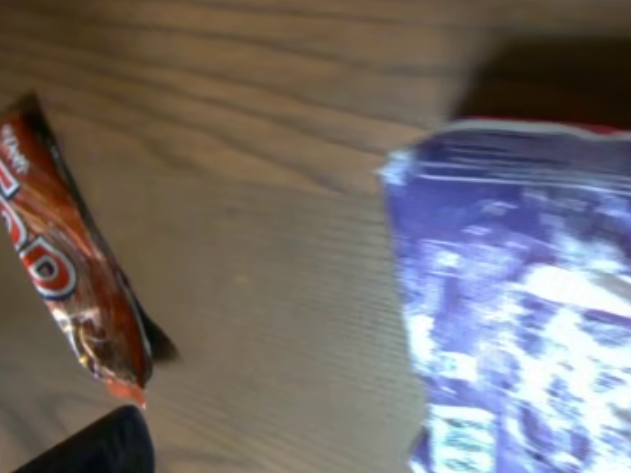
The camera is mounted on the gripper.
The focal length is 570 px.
(1) So is the spot at 191,184 further from the camera than 0.4 m, would you say? Answer yes or no.
Solution: No.
(2) At what distance from the camera does the spot at 505,381 appear?
Solution: Approximately 0.159 m.
(3) The spot at 198,56 is how far from the camera?
Solution: Approximately 0.250 m.
(4) Tell me the distance from the camera to the spot at 207,396.
Solution: Approximately 0.344 m.
(5) Which is the more faraway one, the spot at 526,128 or the spot at 388,391?
Solution: The spot at 388,391.
(6) How far away from the viewer does the spot at 277,30 sit?
Solution: Approximately 0.223 m.
(7) I want to know how far the spot at 191,184 is from the spot at 505,381.
Solution: Approximately 0.179 m.
